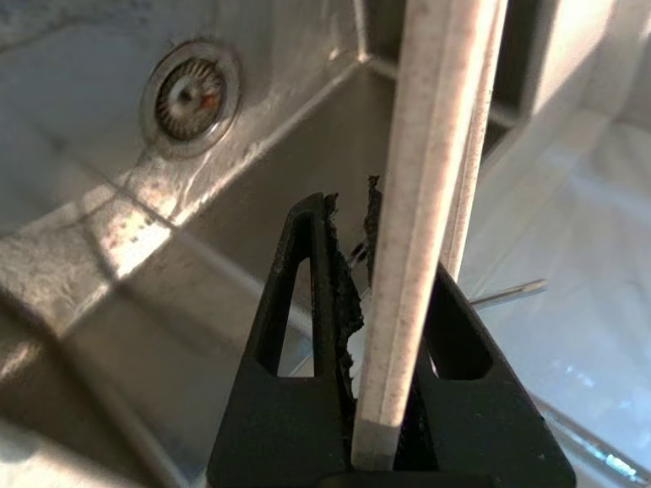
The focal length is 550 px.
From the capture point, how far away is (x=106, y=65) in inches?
16.04

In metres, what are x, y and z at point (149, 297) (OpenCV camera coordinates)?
(-0.171, 0.052, 0.521)

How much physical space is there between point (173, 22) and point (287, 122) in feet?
0.656

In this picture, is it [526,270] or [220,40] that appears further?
[526,270]

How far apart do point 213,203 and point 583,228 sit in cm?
41.0

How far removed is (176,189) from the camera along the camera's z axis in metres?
0.535

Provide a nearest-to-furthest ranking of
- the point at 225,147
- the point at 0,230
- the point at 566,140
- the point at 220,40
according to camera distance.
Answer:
1. the point at 0,230
2. the point at 220,40
3. the point at 225,147
4. the point at 566,140

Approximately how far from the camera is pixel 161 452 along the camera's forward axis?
0.443 m

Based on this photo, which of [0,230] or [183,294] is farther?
[183,294]

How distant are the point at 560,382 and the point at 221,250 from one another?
0.352 metres

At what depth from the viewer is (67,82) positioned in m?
0.390

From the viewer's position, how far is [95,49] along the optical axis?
39.3 cm

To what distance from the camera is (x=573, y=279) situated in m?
0.586

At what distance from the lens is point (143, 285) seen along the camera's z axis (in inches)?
20.78

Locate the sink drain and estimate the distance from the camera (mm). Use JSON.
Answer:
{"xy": [192, 99], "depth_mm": 493}

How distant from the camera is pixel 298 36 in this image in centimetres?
55.5

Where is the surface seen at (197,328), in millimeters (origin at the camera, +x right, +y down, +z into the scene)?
(-120, 78, 503)

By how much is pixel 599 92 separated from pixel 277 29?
0.414m
